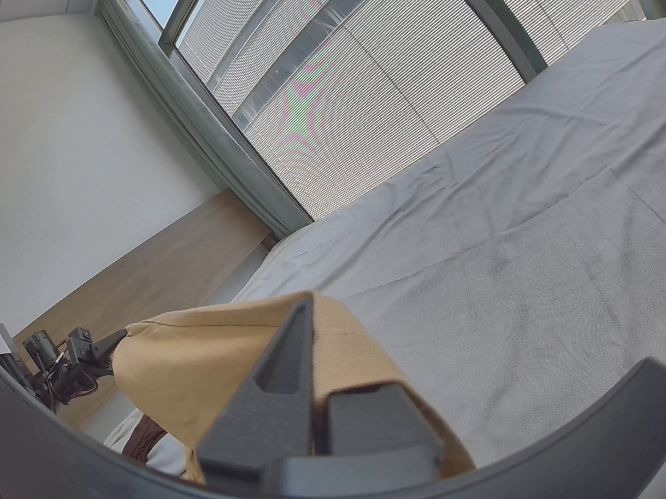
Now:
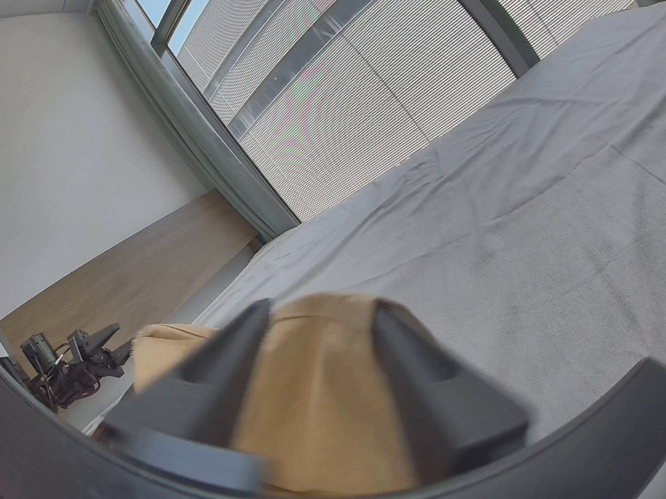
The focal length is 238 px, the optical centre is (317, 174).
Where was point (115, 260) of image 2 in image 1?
[135, 262]
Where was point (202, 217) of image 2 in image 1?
[217, 217]
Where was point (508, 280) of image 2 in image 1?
[520, 283]
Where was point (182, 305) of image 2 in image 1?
[202, 303]
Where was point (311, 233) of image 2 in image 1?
[327, 232]
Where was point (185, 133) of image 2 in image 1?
[197, 134]
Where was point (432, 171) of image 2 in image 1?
[446, 176]
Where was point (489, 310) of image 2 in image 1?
[505, 307]
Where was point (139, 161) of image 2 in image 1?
[152, 163]
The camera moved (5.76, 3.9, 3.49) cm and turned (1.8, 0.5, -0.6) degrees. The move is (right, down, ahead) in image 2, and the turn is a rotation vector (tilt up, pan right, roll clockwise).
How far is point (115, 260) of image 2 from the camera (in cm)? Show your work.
In image 1: (135, 262)
Lens distortion: too large to triangulate
Depth by eye ≈ 80.6 cm
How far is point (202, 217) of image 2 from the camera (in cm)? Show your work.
In image 1: (217, 217)
Lens distortion: too large to triangulate
Depth by eye ≈ 124.8 cm
